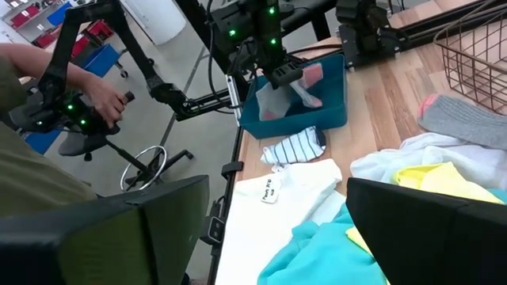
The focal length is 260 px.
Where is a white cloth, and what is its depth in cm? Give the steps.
Pixel: (261, 221)
Edge pixels: (221, 254), (331, 159)
Apparent span = sqrt((331 - 221)^2 + (254 - 159)^2) = 145 px
Actual span ≈ 28.7 cm
Depth = focal length * actual span / apparent span = 260 * 28.7 / 145 = 51.5 cm
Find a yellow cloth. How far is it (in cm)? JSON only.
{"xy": [437, 178], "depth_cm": 34.7}
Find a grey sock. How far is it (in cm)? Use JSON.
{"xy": [451, 118], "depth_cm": 46.6}
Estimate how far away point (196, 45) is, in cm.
392.8
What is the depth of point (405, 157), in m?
0.413
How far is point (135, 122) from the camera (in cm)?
313.9
